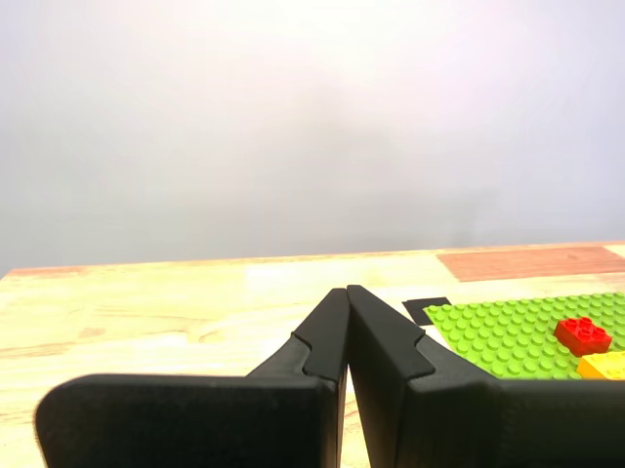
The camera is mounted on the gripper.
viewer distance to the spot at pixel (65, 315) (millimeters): 398
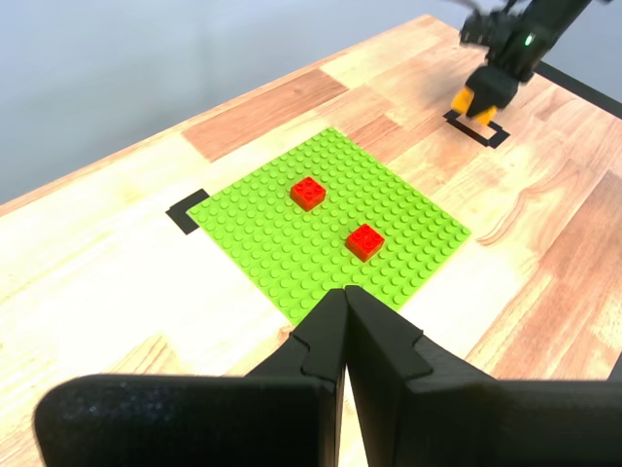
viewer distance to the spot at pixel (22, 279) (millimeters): 390
